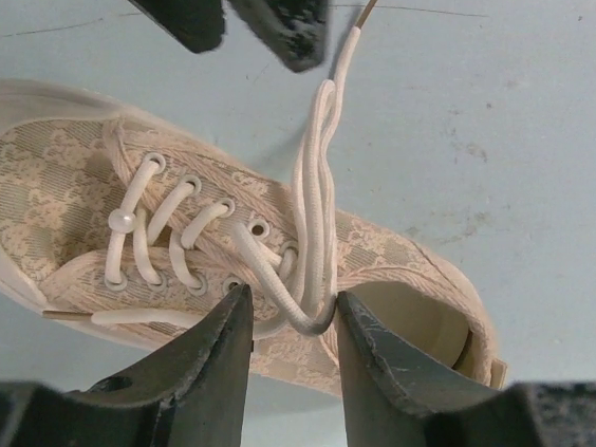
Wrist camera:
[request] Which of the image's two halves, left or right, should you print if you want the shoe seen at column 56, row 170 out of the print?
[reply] Right
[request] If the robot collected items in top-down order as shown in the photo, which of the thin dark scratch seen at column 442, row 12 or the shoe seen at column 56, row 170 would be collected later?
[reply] The shoe
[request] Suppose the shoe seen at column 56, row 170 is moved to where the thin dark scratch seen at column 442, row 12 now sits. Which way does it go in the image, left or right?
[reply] Right
